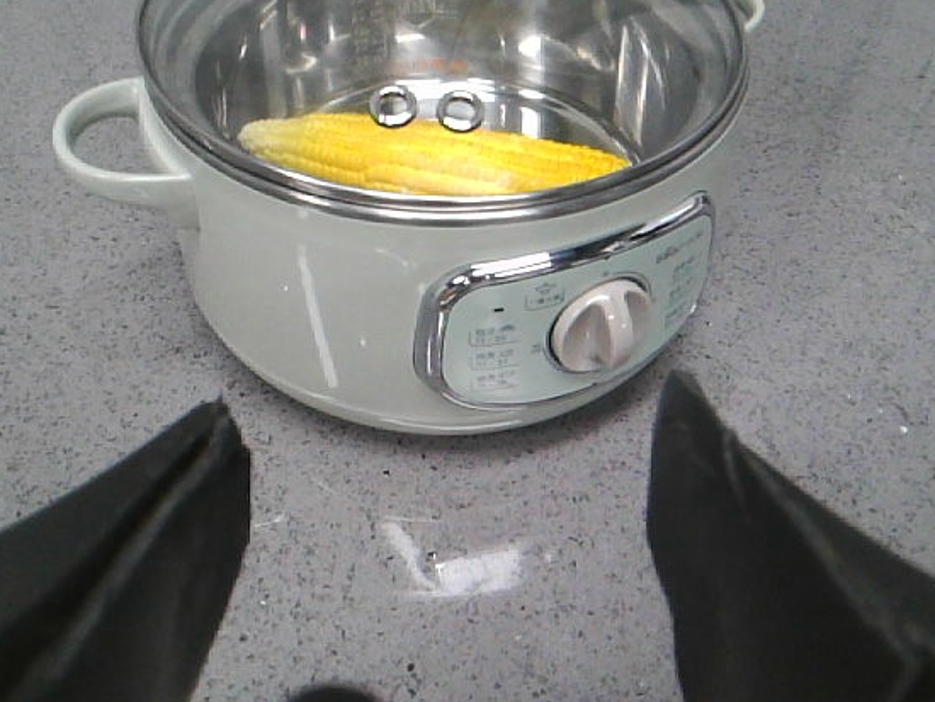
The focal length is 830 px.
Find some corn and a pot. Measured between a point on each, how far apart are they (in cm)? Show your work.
Corn: pixel (420, 157), depth ≈ 34.5 cm
Pot: pixel (424, 313), depth ≈ 27.5 cm
Offset in the image plane ≈ 6.2 cm
Depth offset = 34.5 - 27.5 = 7.0 cm
Straight-line distance = √(offset in the image plane² + depth offset²) = √(6.2² + 7.0²) = 9.4 cm
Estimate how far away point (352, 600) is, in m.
0.306
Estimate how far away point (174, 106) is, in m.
0.285
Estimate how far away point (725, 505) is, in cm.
9.4
